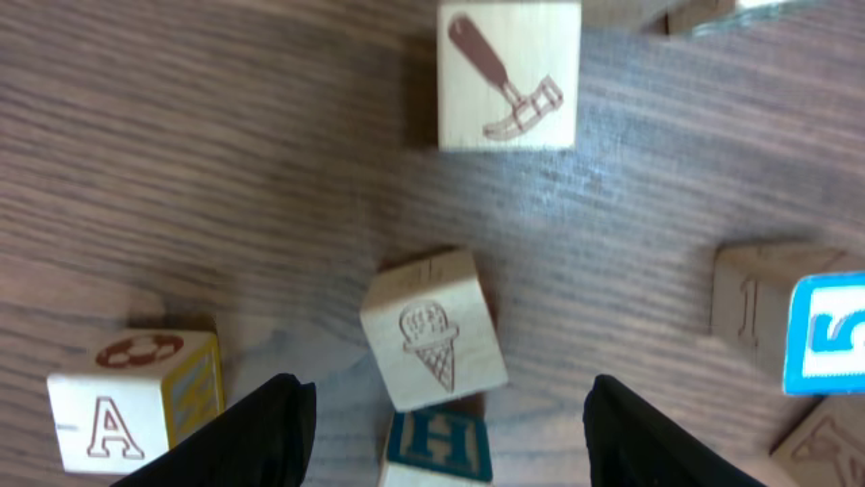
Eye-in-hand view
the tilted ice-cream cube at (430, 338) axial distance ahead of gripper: 14 millimeters
